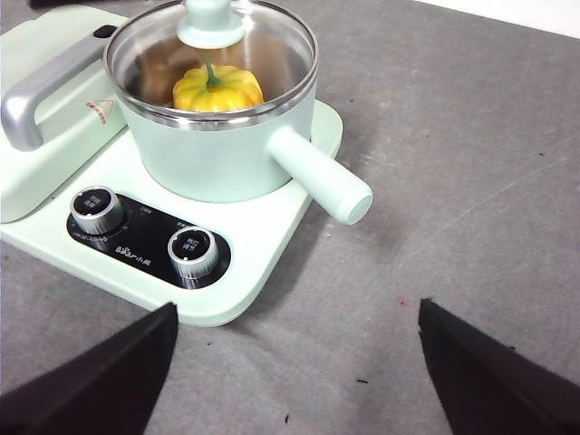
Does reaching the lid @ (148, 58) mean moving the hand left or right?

Left.

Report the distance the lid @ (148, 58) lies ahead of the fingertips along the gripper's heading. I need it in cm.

26.4 cm.

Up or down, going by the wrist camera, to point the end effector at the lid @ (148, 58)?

Up.

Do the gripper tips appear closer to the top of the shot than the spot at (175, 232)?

No.

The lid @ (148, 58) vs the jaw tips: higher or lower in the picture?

Higher.

